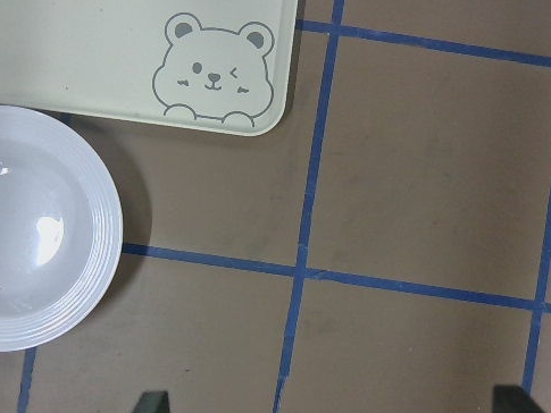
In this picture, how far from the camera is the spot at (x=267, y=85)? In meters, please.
0.510 meters
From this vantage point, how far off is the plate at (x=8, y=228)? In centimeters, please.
50.9 centimeters
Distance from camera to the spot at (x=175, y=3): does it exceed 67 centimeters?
no
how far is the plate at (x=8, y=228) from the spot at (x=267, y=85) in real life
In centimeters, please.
28.2 centimeters
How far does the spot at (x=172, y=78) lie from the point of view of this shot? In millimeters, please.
510 millimeters
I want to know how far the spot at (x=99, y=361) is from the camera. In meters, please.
0.517 meters
